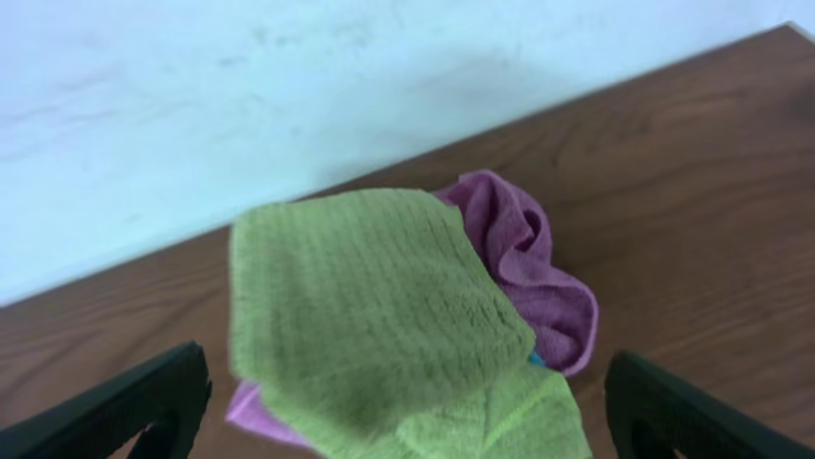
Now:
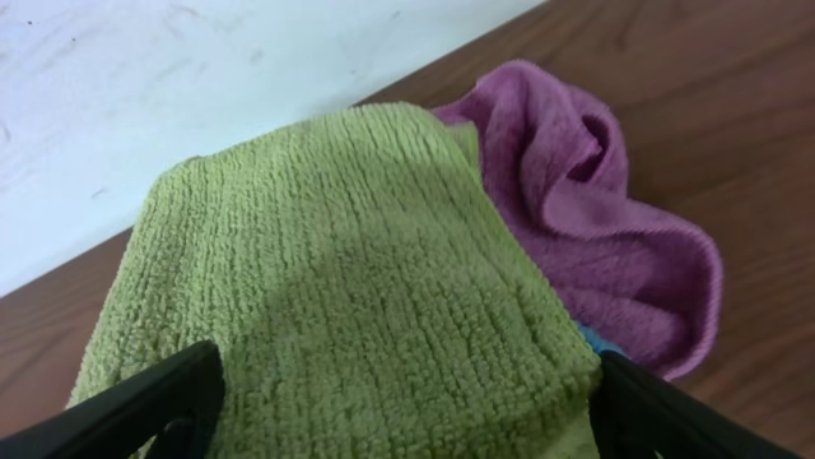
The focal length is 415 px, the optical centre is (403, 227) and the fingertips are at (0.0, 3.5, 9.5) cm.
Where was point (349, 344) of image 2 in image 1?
[408, 316]
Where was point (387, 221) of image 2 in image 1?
[424, 261]
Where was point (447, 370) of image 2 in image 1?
[462, 329]
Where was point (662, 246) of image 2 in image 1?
[568, 296]
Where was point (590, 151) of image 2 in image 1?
[528, 234]
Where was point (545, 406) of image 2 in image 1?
[509, 343]
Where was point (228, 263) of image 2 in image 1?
[329, 269]
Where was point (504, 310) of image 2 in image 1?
[489, 308]
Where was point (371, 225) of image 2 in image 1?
[414, 262]
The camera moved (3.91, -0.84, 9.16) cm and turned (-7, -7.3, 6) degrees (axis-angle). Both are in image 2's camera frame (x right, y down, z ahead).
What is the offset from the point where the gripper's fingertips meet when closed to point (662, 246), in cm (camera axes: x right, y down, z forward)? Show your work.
In image 1: (568, 296)
Lens distortion: small, but the shift is too small to rely on once the turn is undone
Estimated depth ≈ 16.5 cm
Right of the camera = (x − centre x) × depth / focal length = (662 − 403) × 16.5 / 415 = 10.3 cm
Down from the camera = (y − centre y) × depth / focal length = (246 − 227) × 16.5 / 415 = 0.8 cm
Offset = (right, down, depth) − fingertips = (10.3, 0.8, 16.5) − (0.0, 3.5, 9.5) = (10.3, -2.7, 7.0) cm
If I closed now, would that point be between the fingertips? no
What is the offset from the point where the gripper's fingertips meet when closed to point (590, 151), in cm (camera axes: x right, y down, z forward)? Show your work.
In image 1: (528, 234)
Lens distortion: small
With the camera's turn undone = (528, 234) rotated by (7, 7.3, -6) degrees = (587, 165)
Disparity in y = 165 − 151 = 14 px
Pixels from centre = 165 − 227 = -62 px
Depth = (focal length × move down − pixels from centre × move ahead) / disparity = (415 × (-0.84) − (-62) × 9.16) / 14 = (-348.6 − (-567.92)) / 14 = 219.32 / 14 = 15.7 cm
Right of the camera = (x − centre x) × depth / focal length = (590 − 403) × 15.7 / 415 = 7.1 cm
Down from the camera = (y − centre y) × depth / focal length = (151 − 227) × 15.7 / 415 = -2.9 cm
Offset = (right, down, depth) − fingertips = (7.1, -2.9, 15.7) − (0.0, 3.5, 9.5) = (7.1, -6.4, 6.2) cm
If I closed now, would that point be between the fingertips? no
